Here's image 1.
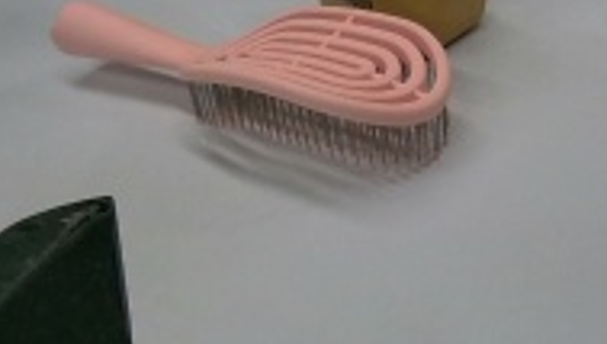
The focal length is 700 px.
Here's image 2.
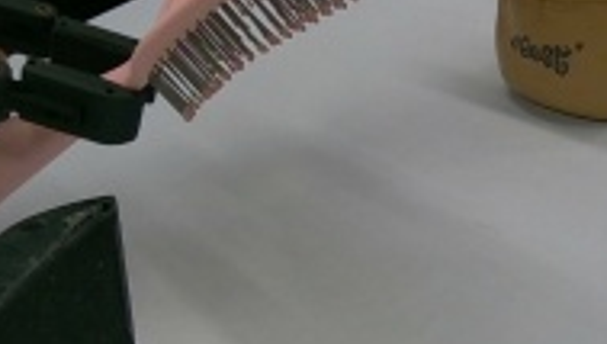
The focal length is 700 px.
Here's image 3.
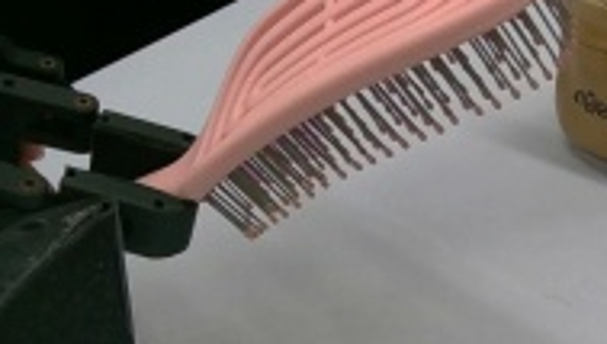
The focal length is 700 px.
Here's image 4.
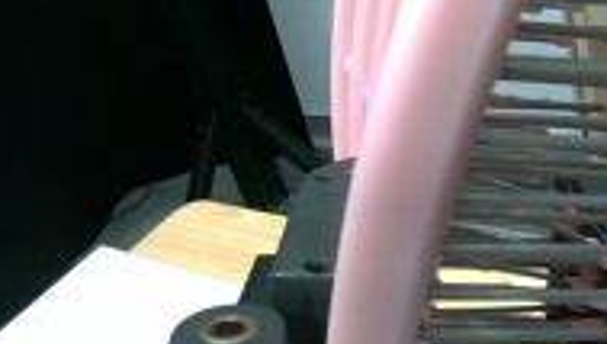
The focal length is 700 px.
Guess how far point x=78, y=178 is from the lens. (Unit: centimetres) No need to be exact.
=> 155 cm.
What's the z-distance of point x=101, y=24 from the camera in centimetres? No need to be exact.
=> 152 cm.
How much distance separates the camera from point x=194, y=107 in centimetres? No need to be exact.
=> 174 cm.
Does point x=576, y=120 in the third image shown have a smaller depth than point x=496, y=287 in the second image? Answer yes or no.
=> No.
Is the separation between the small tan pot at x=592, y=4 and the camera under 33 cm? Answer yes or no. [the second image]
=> Yes.
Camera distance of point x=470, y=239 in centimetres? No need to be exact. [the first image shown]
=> 22 cm.
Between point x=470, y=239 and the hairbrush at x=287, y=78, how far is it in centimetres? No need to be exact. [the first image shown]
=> 9 cm.
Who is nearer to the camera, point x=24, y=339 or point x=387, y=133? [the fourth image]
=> Point x=387, y=133.
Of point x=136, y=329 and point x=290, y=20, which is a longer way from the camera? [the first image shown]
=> Point x=290, y=20.
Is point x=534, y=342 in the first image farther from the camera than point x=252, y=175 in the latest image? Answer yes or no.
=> No.
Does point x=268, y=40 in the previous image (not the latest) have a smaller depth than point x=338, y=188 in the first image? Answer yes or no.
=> Yes.
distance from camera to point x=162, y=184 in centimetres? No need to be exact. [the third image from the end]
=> 36 cm.
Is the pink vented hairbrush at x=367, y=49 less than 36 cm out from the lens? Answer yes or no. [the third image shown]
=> Yes.
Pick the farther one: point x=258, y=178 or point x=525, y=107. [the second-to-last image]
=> Point x=525, y=107.
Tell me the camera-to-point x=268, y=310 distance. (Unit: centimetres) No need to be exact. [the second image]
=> 26 cm.
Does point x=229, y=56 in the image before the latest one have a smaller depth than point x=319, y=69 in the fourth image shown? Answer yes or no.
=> Yes.
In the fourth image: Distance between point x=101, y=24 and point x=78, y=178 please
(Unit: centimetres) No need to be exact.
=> 33 cm.
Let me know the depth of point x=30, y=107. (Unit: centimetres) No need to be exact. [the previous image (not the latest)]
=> 24 cm.
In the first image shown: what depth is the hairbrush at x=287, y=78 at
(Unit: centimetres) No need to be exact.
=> 27 cm.
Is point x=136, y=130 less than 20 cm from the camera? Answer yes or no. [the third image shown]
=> No.
